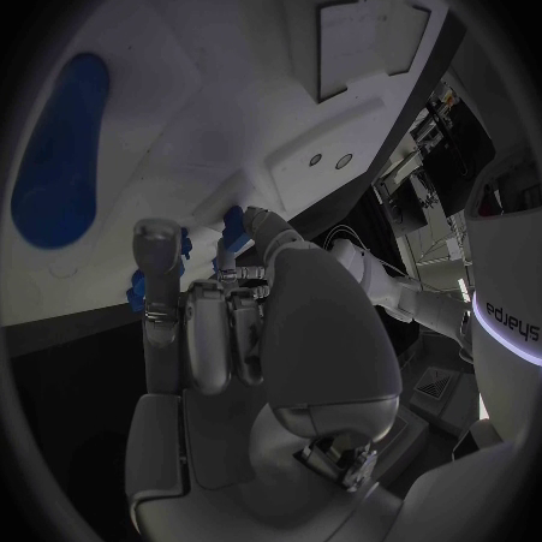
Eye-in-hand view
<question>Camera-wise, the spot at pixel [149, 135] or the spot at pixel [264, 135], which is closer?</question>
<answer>spot at pixel [149, 135]</answer>
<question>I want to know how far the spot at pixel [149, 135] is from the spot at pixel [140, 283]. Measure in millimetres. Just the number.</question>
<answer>127</answer>
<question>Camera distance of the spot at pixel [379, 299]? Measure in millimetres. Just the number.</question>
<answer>412</answer>
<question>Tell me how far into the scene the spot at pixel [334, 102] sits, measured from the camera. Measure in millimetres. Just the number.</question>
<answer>84</answer>
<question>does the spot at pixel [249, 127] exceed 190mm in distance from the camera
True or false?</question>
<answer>false</answer>
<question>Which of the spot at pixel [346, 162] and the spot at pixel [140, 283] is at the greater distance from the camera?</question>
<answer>spot at pixel [346, 162]</answer>
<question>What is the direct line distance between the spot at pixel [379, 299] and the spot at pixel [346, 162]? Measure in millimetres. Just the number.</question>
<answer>380</answer>
